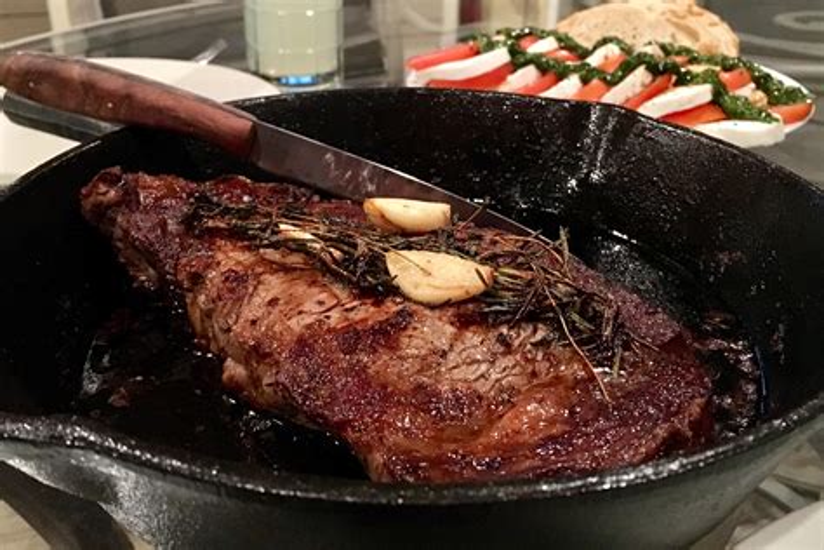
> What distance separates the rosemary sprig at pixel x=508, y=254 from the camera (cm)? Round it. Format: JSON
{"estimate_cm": 49}
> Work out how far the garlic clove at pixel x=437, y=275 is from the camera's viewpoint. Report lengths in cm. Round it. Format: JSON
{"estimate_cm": 47}
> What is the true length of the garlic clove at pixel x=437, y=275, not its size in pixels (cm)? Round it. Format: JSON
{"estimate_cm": 4}
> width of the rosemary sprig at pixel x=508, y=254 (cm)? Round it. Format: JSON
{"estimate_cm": 3}
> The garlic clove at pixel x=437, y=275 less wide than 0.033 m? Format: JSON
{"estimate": true}
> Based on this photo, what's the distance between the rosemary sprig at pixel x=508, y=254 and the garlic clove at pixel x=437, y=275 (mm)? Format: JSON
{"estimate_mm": 35}
